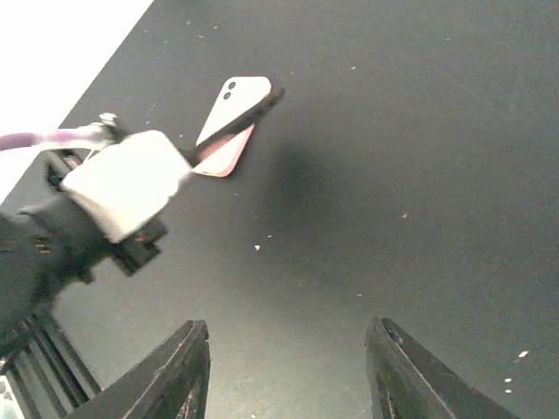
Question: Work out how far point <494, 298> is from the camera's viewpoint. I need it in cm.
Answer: 26.7 centimeters.

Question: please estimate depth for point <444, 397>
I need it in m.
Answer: 0.056 meters.

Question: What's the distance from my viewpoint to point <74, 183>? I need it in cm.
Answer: 22.0 centimeters.

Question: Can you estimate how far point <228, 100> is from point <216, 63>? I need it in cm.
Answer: 11.7 centimeters.

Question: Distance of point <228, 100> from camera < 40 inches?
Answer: Yes.

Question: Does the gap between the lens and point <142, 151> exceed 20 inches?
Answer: No.

